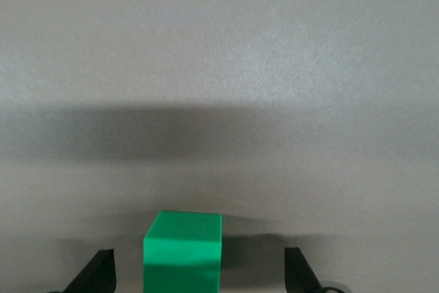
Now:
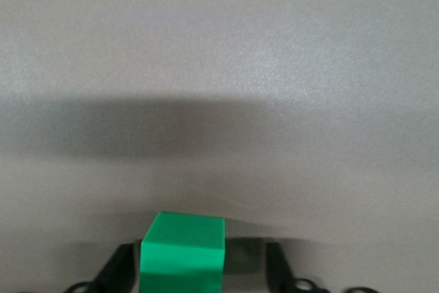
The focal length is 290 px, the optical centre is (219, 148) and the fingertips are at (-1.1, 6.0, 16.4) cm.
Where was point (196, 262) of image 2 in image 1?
[196, 254]
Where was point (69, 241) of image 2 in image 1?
[75, 241]
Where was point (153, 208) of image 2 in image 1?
[154, 207]
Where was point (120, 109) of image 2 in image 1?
[119, 116]
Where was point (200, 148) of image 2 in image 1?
[196, 149]
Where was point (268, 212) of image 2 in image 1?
[263, 207]
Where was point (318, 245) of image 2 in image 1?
[317, 237]
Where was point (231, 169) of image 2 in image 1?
[226, 168]
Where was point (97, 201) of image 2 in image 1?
[101, 203]
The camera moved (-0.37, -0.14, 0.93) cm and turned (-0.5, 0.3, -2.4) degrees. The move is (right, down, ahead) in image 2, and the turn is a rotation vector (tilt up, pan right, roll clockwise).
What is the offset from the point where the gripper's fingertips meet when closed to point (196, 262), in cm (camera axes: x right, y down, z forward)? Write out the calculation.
In image 1: (196, 254)
Lens distortion: small
With the camera's turn undone = (196, 254) rotated by (0.5, -0.3, 2.4) degrees = (190, 250)
Parallax in y = 250 - 262 = -12 px
Pixels from centre = 250 - 148 = 102 px
Depth = (focal length * move down - pixels from centre * move ahead) / parallax = (290 * (-0.14) - 102 * 0.93) / (-12) = (-40.6 - 94.86) / (-12) = -135.46 / (-12) = 11.3 cm
Right of the camera = (x - centre x) * depth / focal length = (196 - 219) * 11.3 / 290 = -0.9 cm
Down from the camera = (y - centre y) * depth / focal length = (262 - 148) * 11.3 / 290 = 4.4 cm
Offset = (right, down, depth) - fingertips = (-0.9, 4.4, 11.3) - (-1.1, 6.0, 16.4) = (0.2, -1.6, -5.1) cm
Would closing now pinch that exact spot? no
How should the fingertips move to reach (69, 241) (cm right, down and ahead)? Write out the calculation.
In image 1: (75, 241)
Lens distortion: small
With the camera's turn undone = (75, 241) rotated by (0.5, -0.3, 2.4) degrees = (70, 232)
Parallax in y = 232 - 241 = -9 px, too small to triangulate
Depth ≈ 15.7 cm
Right of the camera = (x - centre x) * depth / focal length = (69 - 219) * 15.7 / 290 = -8.1 cm
Down from the camera = (y - centre y) * depth / focal length = (241 - 148) * 15.7 / 290 = 5.0 cm
Offset = (right, down, depth) - fingertips = (-8.1, 5.0, 15.7) - (-1.1, 6.0, 16.4) = (-7.0, -1.0, -0.7) cm
Would closing now pinch that exact spot? no
